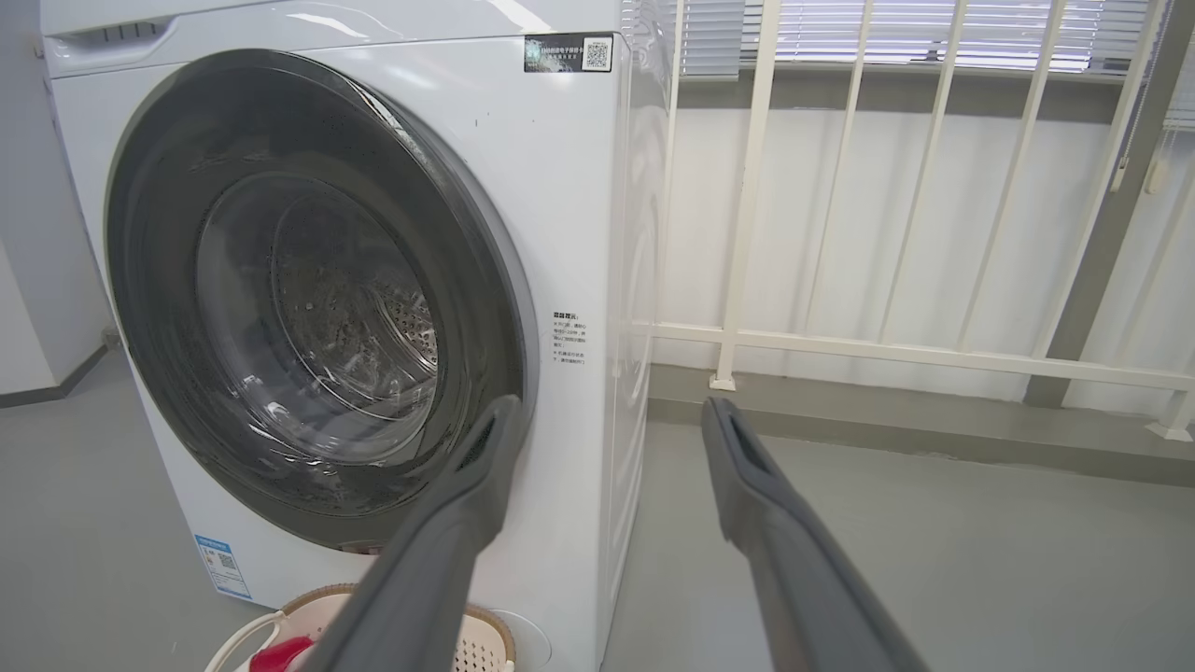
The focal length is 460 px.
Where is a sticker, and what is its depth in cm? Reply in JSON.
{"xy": [562, 52], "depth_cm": 33.4}
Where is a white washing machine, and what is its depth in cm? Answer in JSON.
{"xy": [367, 166], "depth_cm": 36.1}
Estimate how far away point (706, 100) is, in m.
1.204
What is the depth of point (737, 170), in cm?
124.2
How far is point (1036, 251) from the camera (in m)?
1.182
